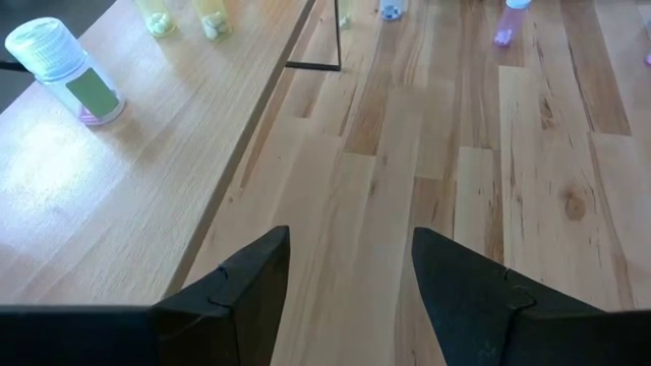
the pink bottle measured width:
31 millimeters
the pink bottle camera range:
194 millimeters
